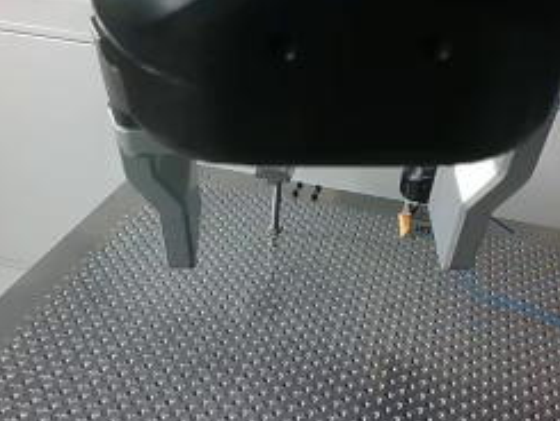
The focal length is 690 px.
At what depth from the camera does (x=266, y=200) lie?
103.0cm

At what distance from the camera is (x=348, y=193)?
1069 millimetres

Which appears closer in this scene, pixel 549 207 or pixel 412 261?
pixel 412 261

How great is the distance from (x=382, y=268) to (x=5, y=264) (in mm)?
1447

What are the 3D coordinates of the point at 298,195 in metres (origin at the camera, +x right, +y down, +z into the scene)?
(0.028, -0.023, 1.052)

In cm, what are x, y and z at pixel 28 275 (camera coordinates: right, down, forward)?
(-29.8, 7.7, 81.8)

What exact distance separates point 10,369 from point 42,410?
7.0cm

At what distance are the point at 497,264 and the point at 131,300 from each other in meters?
0.474

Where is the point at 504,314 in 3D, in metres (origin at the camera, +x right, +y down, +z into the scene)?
(0.264, 0.123, 0.823)

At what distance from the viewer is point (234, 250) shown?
0.901 metres

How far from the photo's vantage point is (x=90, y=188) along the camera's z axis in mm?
1787

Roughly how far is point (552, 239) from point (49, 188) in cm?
129.9

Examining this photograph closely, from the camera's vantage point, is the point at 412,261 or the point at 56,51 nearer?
the point at 412,261

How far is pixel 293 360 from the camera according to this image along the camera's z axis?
725 millimetres

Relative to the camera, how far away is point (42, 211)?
73.52 inches

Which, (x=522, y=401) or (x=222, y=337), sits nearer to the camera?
(x=522, y=401)

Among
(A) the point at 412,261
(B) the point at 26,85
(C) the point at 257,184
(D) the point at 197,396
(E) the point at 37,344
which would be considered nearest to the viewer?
(D) the point at 197,396

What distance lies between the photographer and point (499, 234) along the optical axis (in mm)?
988

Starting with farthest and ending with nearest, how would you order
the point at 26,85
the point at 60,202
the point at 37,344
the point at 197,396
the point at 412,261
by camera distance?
the point at 60,202 → the point at 26,85 → the point at 412,261 → the point at 37,344 → the point at 197,396

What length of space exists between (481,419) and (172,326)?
0.331 metres

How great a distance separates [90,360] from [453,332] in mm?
397

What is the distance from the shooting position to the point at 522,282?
885mm

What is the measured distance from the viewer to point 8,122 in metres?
1.750
